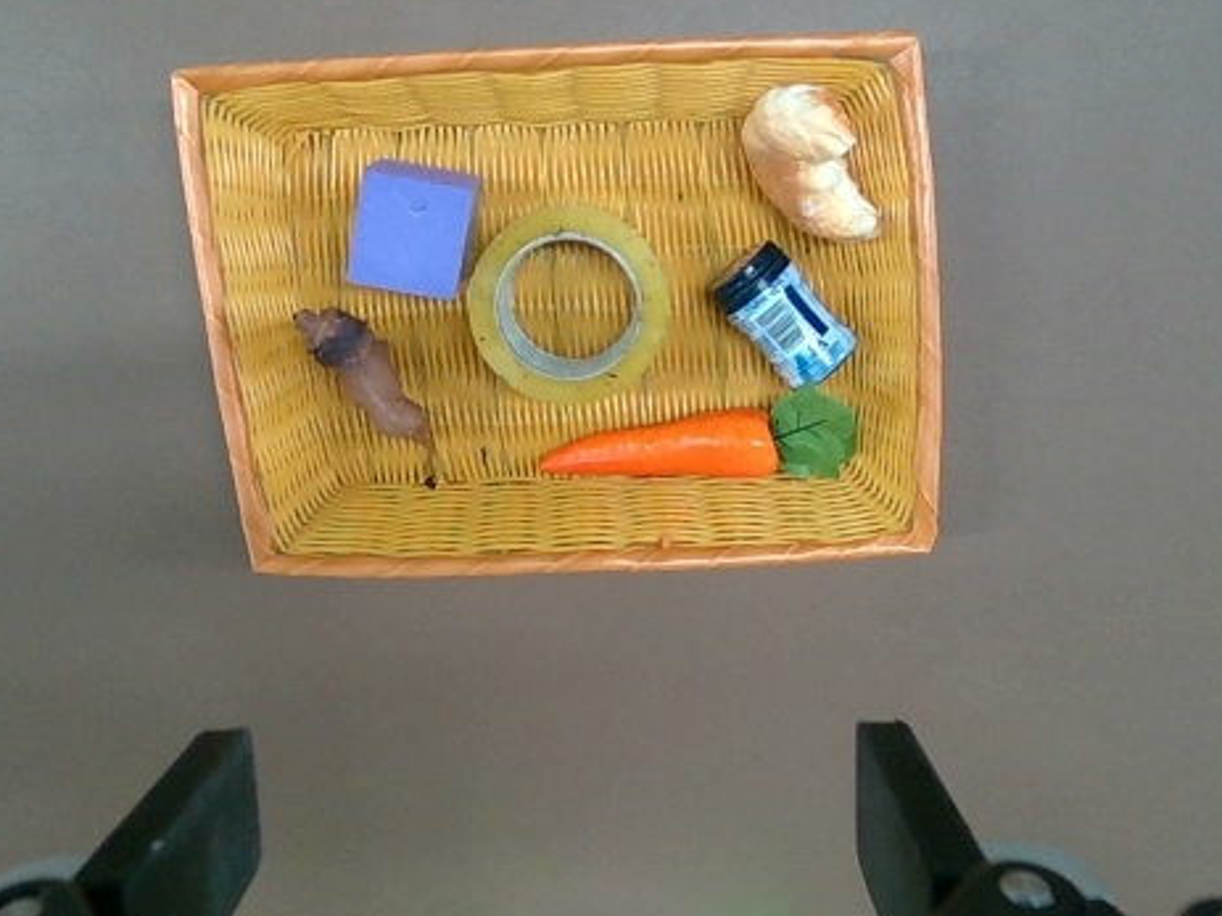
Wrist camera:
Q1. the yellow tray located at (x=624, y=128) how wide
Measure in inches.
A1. 15.3 inches.

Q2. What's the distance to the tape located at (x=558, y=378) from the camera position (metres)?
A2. 0.581 metres.

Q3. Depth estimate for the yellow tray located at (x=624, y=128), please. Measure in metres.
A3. 0.588 metres.

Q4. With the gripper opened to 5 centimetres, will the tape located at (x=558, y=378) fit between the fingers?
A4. No.

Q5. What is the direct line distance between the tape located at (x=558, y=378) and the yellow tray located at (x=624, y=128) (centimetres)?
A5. 14.9 centimetres.

